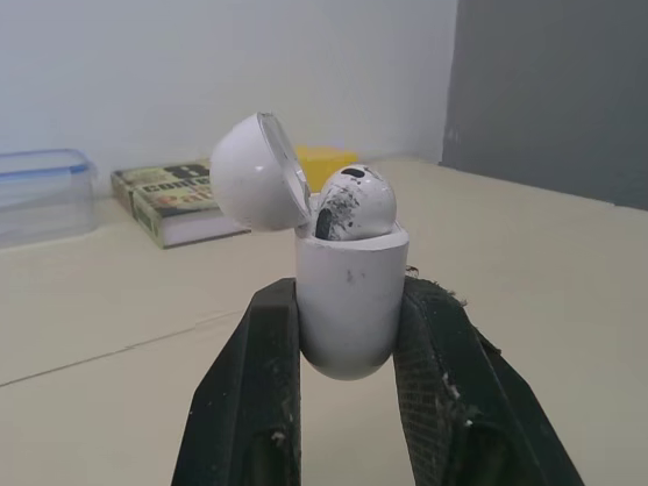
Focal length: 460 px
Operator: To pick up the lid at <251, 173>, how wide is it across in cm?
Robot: about 1.6 centimetres
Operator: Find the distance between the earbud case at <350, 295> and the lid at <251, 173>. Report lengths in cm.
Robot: about 2.6 centimetres
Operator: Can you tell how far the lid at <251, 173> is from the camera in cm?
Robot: about 7.2 centimetres
